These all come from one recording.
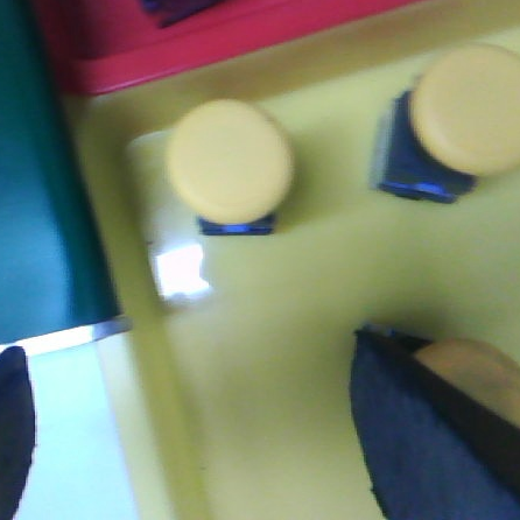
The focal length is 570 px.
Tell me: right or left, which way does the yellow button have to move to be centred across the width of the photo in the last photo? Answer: left
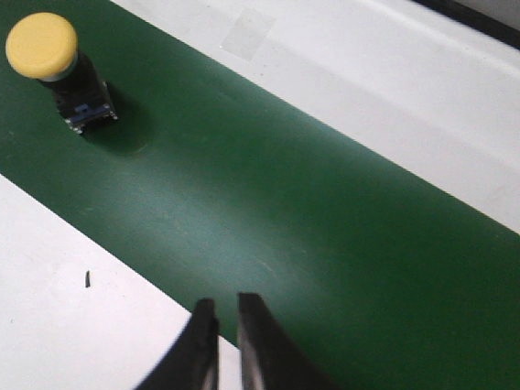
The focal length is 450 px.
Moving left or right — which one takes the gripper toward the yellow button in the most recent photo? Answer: left
